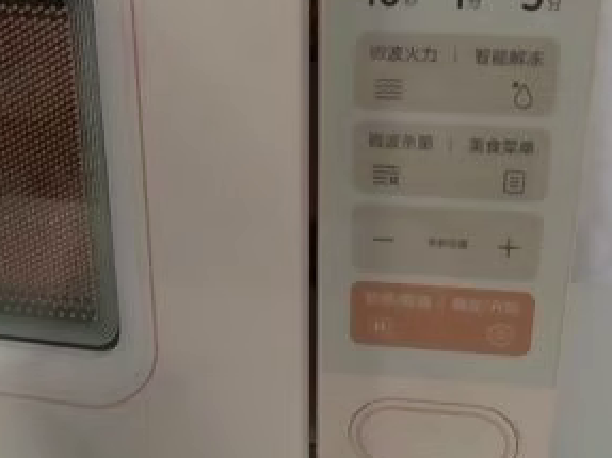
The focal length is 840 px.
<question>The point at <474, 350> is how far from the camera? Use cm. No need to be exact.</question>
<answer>27 centimetres, roughly.</answer>
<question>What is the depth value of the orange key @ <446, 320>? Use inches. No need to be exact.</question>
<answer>Approximately 11 inches.</answer>
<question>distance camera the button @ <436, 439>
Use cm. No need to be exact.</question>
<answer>Depth: 29 centimetres.</answer>
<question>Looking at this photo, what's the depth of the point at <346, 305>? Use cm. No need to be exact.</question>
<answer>It's roughly 28 centimetres from the lens.</answer>
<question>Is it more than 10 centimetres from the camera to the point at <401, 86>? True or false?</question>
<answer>true</answer>
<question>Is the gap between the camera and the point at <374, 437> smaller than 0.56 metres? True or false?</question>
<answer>true</answer>
